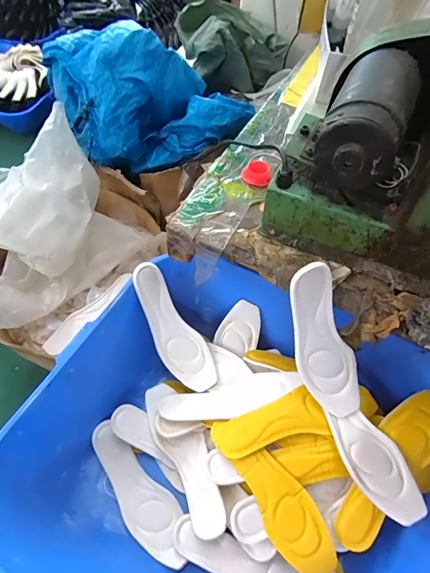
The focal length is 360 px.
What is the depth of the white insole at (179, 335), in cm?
62.6
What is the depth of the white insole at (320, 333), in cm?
48.6
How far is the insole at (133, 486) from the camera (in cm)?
57.7
